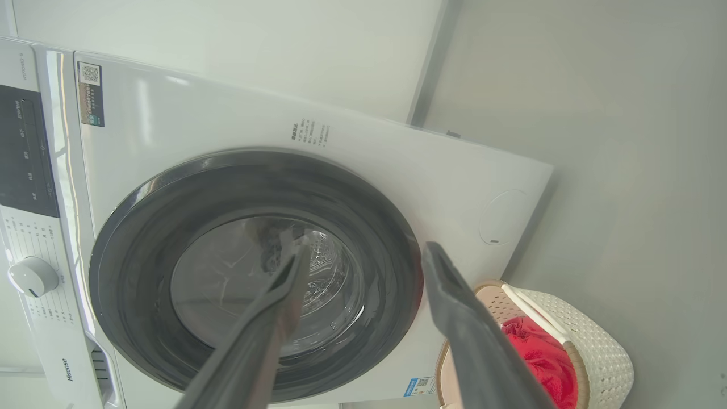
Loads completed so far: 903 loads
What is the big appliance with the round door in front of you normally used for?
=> Washing clothes
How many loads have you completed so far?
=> 903 loads
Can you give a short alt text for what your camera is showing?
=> Gripper facing a front-loading washer beside a basket
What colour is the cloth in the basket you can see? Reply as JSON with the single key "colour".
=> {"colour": "red"}
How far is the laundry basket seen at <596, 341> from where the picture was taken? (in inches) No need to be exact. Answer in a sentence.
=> The depth at the laundry basket seen at <596, 341> is 13 in.
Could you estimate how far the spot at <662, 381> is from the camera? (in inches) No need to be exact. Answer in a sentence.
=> The depth at the spot at <662, 381> is 13 in.
